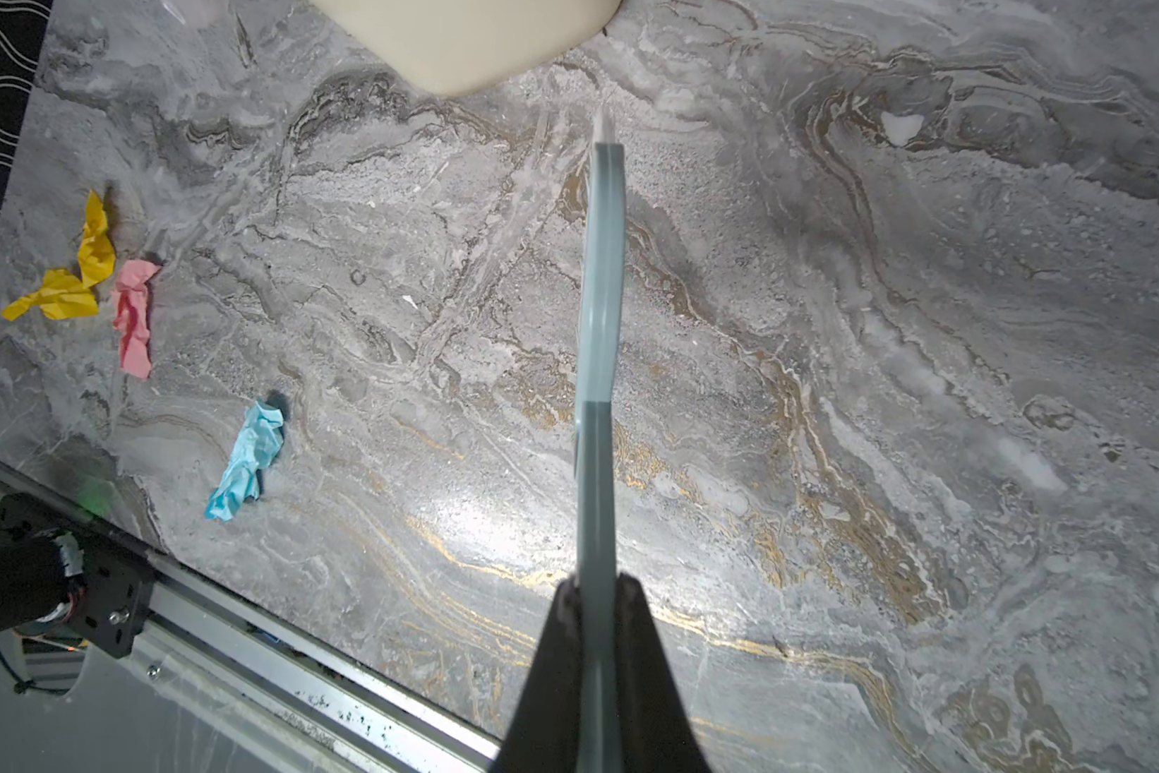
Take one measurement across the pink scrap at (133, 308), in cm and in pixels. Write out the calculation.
True span ≈ 9.4 cm
Edge pixels: (128, 373), (138, 259)
Apparent span = sqrt((138 - 128)^2 + (373 - 259)^2) = 114 px
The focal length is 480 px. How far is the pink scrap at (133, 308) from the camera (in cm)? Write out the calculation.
Depth = focal length * true span / apparent span = 480 * 9.4 / 114 = 39.6 cm
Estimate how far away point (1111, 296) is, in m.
0.234
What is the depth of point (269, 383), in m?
0.379
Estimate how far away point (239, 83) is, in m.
0.415
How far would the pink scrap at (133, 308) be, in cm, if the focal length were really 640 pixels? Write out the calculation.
Depth = focal length * true span / apparent span = 640 * 9.4 / 114 = 52.8 cm
